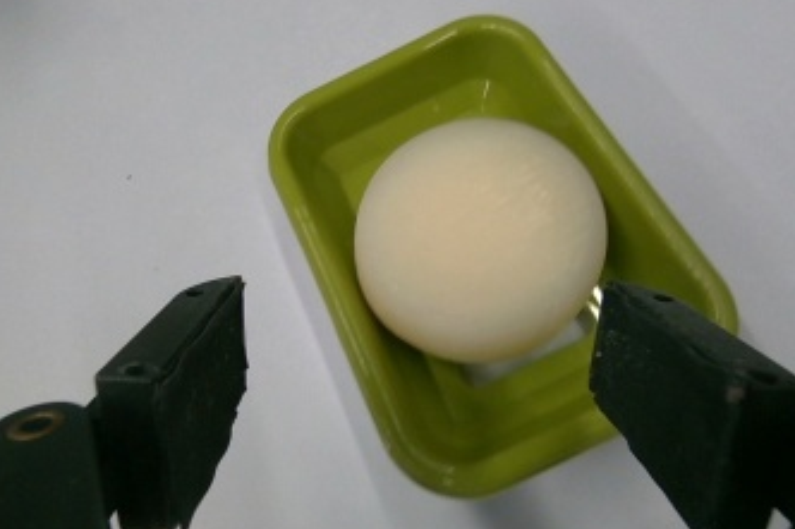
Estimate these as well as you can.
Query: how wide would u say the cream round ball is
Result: 6.5cm
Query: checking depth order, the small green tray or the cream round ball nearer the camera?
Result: The cream round ball
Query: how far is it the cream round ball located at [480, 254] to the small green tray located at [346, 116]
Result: 7.4cm
